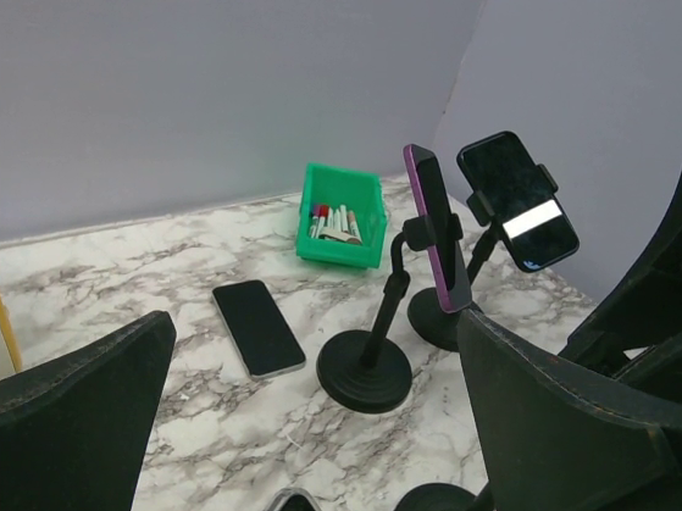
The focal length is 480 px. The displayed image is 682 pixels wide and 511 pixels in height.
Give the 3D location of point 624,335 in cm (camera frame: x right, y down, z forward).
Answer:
(15.4, 4.4, 25.8)

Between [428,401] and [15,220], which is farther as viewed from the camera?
[15,220]

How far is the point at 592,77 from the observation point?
2.443ft

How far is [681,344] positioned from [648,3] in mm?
665

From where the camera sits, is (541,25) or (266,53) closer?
(266,53)

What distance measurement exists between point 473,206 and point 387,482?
289mm

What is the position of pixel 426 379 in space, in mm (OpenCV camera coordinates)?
(102, 149, 572)

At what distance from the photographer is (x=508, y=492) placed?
0.107 metres

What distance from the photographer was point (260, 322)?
1.883ft

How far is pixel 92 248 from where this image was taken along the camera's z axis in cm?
62.6

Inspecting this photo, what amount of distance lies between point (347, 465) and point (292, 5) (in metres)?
0.578

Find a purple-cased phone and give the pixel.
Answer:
(438, 223)

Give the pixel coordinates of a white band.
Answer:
(532,220)

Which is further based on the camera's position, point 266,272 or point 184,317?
point 266,272

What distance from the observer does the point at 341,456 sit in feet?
1.535

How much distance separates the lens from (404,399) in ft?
1.764

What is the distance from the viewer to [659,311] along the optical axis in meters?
0.250

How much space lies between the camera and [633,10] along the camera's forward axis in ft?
2.235

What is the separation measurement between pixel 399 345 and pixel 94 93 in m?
0.483
